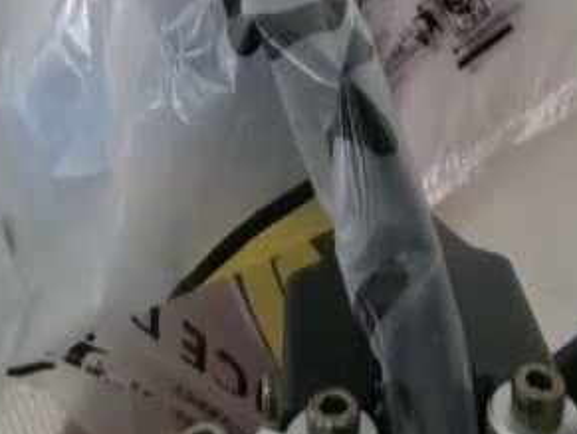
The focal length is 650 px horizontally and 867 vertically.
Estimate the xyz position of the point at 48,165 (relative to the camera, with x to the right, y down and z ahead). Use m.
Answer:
(-0.055, -0.009, 0.151)

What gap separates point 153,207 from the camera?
14.4 cm

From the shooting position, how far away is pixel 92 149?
0.15 meters

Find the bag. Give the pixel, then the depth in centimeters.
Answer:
(369, 238), 9.7 centimeters

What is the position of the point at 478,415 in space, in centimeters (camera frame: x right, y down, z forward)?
(3.0, 2.3, 9.7)

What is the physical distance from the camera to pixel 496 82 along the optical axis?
385 mm

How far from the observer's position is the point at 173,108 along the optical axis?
132 mm

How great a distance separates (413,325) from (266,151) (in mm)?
46

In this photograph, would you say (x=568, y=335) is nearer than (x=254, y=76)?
No

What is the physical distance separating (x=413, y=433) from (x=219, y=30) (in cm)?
6.5

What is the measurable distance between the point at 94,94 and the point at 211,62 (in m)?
0.03

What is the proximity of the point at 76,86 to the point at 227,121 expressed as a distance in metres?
0.04

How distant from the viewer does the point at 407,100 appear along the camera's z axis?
0.40 m

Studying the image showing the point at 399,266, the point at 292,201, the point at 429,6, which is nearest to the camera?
the point at 399,266

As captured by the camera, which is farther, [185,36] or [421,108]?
[421,108]

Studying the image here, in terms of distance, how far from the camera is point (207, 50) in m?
0.12

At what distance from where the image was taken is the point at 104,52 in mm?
137

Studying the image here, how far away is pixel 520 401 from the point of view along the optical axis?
90 millimetres
